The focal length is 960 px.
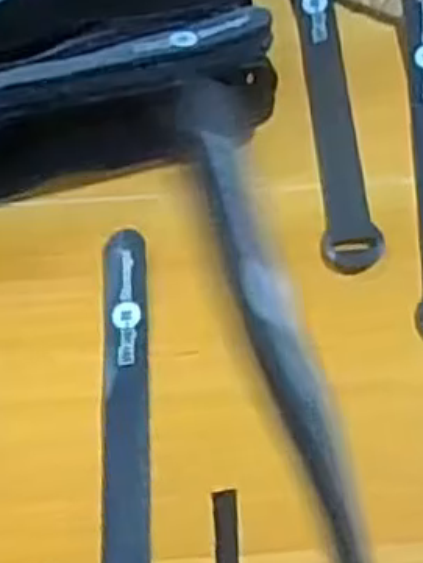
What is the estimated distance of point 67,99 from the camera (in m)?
0.455

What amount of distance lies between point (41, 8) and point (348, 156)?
0.165 m

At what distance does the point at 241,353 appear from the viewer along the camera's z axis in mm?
428

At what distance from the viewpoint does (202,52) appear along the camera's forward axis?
472 millimetres

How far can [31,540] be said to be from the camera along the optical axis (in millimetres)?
392

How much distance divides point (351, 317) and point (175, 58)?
0.494ft

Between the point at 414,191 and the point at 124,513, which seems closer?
the point at 124,513

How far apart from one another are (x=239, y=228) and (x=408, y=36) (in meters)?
0.152

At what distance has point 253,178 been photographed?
482 millimetres

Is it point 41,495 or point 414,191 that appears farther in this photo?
point 414,191

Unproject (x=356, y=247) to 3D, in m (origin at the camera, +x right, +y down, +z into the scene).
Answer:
(0.069, -0.016, 0.456)

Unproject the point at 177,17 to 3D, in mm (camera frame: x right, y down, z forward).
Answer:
(-17, -130, 487)

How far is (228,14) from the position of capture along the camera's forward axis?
48.2 cm

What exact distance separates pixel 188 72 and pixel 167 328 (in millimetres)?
127

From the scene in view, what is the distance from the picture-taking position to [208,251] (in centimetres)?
45.6

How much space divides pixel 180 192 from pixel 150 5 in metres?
0.094

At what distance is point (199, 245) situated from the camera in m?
0.457

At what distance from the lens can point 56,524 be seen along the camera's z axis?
39.6 cm

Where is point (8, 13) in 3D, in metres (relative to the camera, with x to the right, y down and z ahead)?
(-0.096, -0.126, 0.466)
